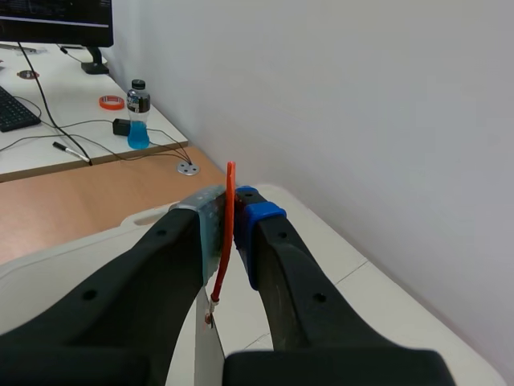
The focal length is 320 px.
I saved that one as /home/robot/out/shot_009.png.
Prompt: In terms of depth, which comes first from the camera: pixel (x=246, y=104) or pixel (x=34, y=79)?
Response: Pixel (x=246, y=104)

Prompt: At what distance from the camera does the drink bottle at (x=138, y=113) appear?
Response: 0.976 m

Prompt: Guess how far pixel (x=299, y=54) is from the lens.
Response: 0.722 m

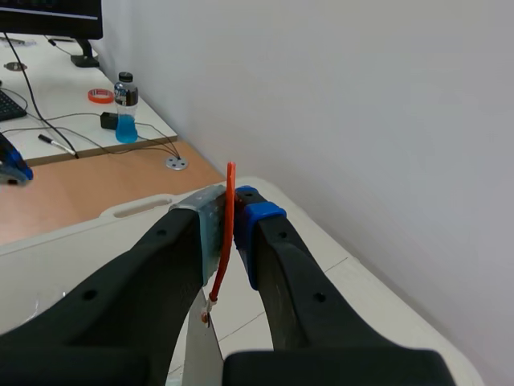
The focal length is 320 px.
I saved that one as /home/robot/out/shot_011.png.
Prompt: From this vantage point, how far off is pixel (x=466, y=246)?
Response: 0.545 m

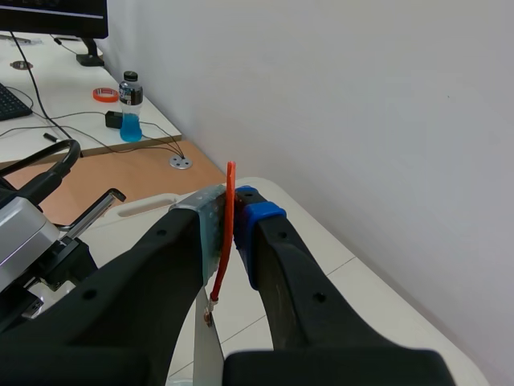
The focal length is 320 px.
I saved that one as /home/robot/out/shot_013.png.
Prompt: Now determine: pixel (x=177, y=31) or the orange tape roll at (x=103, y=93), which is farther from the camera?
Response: The orange tape roll at (x=103, y=93)

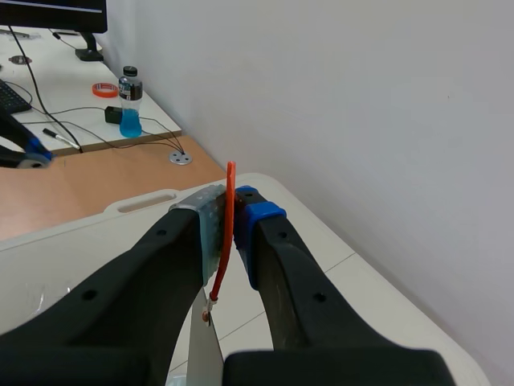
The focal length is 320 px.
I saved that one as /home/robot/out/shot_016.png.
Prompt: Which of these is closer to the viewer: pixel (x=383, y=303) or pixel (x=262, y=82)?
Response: Pixel (x=383, y=303)

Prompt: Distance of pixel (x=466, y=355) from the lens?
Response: 0.467 m

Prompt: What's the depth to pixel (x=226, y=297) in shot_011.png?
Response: 0.456 m

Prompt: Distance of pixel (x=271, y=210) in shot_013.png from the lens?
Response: 0.104 m

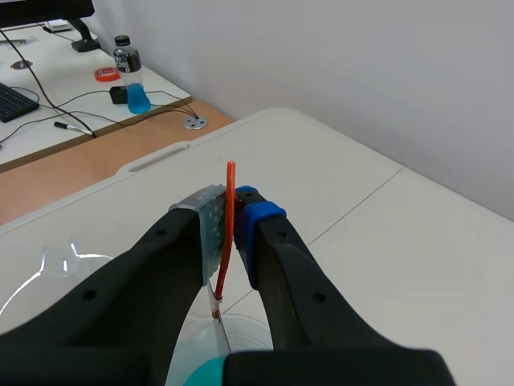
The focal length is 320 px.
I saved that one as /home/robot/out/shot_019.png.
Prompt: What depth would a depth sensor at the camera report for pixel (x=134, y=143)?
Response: 0.892 m

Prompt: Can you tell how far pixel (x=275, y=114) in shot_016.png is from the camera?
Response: 0.806 m

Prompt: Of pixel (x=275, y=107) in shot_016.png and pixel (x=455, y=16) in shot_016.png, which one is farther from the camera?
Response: Pixel (x=275, y=107) in shot_016.png

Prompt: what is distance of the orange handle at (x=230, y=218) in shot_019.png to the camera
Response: 0.118 m

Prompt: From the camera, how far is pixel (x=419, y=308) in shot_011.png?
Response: 0.643 m

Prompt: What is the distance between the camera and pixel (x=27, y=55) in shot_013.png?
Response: 1.340 m

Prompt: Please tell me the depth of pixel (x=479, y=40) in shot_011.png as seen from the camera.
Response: 0.458 m

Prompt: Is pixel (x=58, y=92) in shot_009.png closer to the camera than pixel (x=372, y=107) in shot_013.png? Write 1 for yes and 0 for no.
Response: 0

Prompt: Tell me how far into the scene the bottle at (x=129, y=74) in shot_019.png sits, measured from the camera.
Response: 0.913 m

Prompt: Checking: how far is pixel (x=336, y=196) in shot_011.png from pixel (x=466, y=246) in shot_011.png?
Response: 0.272 m

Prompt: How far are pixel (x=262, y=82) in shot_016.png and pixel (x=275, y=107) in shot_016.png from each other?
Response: 0.075 m

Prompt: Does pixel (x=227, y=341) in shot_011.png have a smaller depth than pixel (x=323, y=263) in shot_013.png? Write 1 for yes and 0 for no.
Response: 1

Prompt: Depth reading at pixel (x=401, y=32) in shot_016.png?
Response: 0.534 m

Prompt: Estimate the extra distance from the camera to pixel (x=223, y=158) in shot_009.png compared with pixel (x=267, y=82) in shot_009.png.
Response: 0.239 m

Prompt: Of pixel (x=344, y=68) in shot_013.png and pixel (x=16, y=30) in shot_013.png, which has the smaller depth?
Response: Pixel (x=344, y=68) in shot_013.png

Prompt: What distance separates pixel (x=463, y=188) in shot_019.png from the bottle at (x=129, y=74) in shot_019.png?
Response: 0.893 m

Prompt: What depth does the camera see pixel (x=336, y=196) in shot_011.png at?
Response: 0.726 m

